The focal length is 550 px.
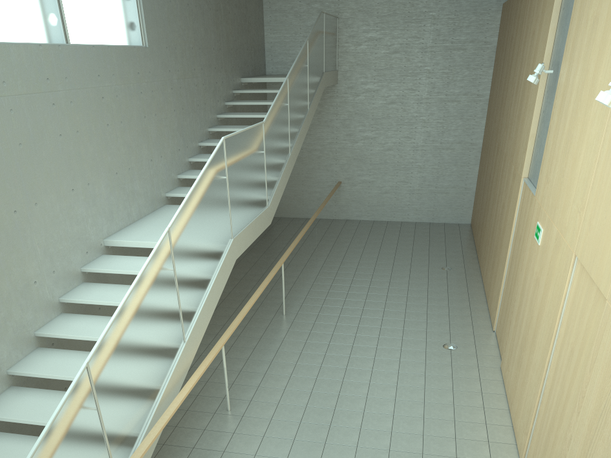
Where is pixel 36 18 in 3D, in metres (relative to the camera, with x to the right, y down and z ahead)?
(-2.44, -1.82, 5.77)

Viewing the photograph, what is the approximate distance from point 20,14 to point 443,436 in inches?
215

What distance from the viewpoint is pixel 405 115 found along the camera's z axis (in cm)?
1303

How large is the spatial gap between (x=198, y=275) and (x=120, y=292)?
106 centimetres

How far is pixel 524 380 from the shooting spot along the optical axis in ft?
17.2

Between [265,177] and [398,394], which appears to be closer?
[398,394]

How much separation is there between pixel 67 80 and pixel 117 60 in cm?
110

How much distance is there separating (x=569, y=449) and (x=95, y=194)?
539cm

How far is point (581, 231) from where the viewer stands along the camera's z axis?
4200 millimetres

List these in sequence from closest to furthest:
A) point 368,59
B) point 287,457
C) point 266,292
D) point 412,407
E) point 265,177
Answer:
point 287,457
point 412,407
point 265,177
point 266,292
point 368,59

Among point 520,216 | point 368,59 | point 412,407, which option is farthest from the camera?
point 368,59

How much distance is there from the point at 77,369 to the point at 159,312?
1116mm

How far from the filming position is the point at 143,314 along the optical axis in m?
4.18

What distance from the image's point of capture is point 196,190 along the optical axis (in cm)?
527

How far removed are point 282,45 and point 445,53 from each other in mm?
3356

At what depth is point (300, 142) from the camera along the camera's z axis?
31.4 ft

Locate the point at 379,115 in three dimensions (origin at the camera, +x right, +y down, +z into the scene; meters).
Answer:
(1.58, -2.32, 13.13)

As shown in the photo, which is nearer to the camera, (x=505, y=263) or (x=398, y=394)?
(x=398, y=394)

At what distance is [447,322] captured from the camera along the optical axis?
8022 millimetres

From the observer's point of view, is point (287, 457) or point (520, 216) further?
point (520, 216)

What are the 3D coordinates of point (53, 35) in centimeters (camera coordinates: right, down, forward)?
(-240, -175, 600)

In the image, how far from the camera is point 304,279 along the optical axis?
985 cm

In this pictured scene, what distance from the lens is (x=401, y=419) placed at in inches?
220
